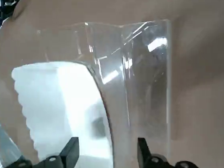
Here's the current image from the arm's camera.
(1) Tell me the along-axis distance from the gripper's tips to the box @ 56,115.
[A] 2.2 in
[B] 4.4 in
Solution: A
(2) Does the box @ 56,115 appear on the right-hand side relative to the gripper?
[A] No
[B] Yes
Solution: A
